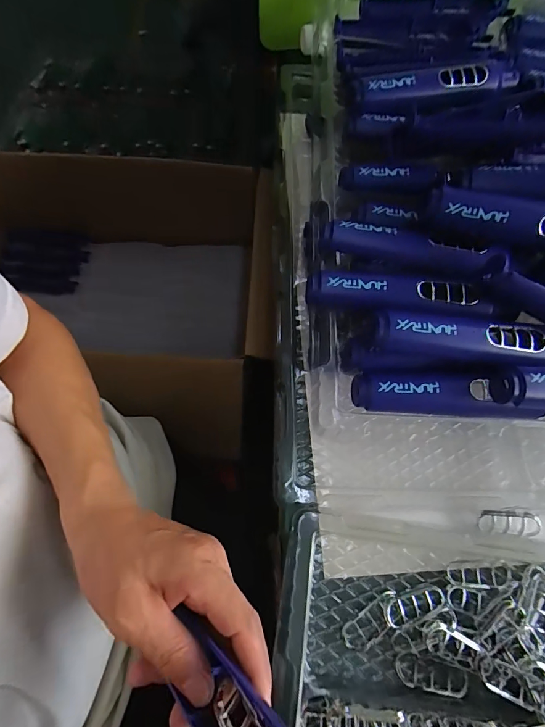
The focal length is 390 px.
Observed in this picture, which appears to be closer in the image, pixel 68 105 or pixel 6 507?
pixel 6 507

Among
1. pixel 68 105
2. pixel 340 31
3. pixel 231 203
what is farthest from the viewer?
pixel 68 105

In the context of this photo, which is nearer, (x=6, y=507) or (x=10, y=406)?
(x=6, y=507)

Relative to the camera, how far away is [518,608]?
30.1 cm

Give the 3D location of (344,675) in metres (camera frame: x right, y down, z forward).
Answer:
(0.054, 0.234, 0.290)

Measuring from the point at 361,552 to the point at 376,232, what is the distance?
267 mm

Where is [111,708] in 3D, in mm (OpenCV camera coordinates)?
(-141, 300, 337)

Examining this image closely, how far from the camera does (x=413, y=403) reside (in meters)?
0.295

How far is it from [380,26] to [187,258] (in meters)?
0.508

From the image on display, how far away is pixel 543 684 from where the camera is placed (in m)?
0.274

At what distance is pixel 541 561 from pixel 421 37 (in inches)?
21.89

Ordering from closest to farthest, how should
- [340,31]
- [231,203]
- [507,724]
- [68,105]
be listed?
1. [507,724]
2. [340,31]
3. [231,203]
4. [68,105]

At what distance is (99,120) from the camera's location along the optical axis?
966 mm

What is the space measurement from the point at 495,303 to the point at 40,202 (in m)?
0.802

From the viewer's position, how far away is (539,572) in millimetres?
310

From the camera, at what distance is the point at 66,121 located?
95.6 cm

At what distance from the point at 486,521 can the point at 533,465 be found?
72mm

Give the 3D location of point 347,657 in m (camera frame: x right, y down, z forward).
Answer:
(0.058, 0.226, 0.297)

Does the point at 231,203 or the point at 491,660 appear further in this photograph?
the point at 231,203

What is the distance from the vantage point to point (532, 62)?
416 mm

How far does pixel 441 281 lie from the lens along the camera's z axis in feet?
1.040

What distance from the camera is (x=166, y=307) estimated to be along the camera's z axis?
0.758m

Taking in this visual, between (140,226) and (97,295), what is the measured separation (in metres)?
0.167
